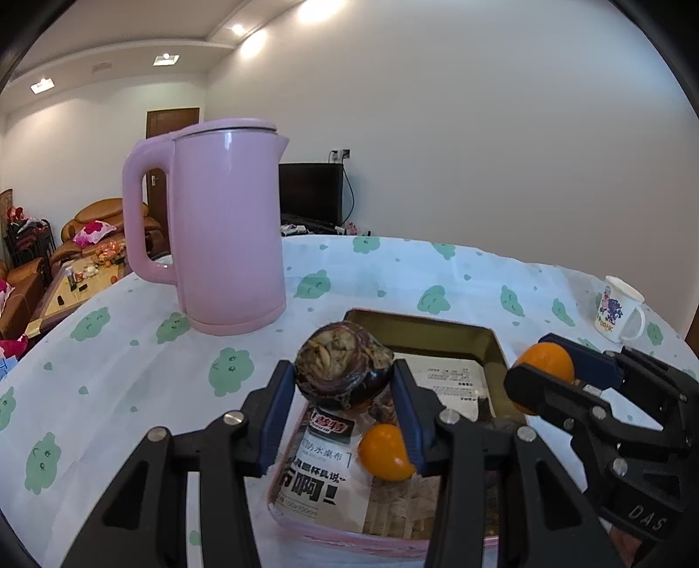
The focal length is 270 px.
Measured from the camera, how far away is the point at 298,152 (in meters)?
1.966

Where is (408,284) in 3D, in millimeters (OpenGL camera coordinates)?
(99, 23, -392)

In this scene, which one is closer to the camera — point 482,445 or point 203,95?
point 482,445

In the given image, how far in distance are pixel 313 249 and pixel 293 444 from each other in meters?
0.311

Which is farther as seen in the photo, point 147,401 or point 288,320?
point 288,320

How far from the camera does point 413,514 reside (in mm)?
121

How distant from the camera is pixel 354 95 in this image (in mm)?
1448

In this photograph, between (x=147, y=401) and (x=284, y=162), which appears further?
(x=284, y=162)

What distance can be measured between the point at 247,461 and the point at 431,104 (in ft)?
5.522

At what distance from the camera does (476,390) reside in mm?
217

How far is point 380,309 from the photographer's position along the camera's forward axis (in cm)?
35.2

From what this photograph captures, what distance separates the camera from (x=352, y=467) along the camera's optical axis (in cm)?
15.3

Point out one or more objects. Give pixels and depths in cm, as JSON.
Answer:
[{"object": "dark purple mangosteen", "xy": [343, 365], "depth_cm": 10.6}, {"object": "pink kettle", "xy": [227, 227], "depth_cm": 23.8}]

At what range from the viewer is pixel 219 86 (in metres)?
2.510

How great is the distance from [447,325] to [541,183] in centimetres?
127.1

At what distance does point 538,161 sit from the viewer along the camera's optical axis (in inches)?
36.08

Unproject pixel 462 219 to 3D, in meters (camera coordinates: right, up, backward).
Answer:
(0.658, 0.439, -1.311)

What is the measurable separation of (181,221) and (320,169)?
1.690m
